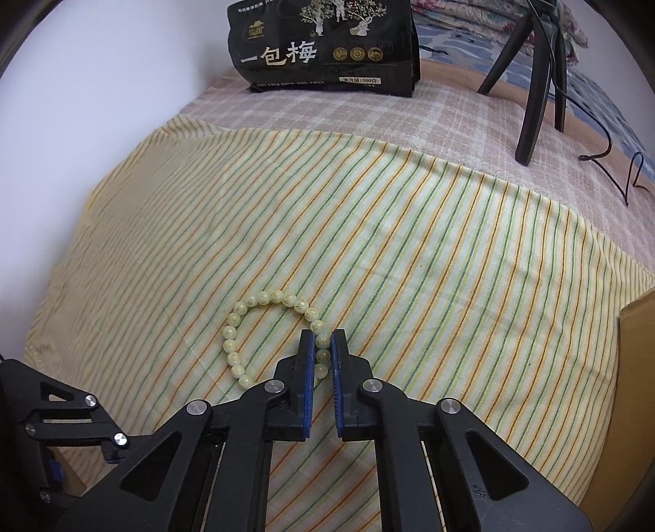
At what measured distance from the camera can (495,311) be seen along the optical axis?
0.350 ft

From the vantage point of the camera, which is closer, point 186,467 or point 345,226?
point 186,467

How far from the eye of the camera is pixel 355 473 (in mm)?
88

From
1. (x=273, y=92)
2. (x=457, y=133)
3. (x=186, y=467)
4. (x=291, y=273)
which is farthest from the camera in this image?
(x=273, y=92)

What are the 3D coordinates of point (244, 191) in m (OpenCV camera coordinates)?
(-0.059, -0.061, 0.176)

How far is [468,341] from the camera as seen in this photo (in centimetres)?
10.5

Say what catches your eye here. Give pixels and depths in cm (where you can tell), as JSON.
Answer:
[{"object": "striped cloth", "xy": [409, 254], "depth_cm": 13.0}, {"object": "bead bracelet", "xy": [262, 327]}]

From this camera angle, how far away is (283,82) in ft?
0.81

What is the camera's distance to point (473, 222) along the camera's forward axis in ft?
0.42

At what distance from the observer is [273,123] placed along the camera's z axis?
0.711 feet

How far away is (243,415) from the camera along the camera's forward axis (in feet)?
0.21

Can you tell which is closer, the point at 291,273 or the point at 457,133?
the point at 291,273

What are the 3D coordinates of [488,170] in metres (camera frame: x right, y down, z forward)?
(0.123, -0.076, 0.147)

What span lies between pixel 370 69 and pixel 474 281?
0.764 feet

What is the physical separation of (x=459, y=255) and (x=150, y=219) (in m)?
0.24

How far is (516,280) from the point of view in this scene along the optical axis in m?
0.11

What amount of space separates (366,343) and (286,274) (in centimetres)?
5.8

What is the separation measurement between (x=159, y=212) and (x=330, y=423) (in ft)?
0.71
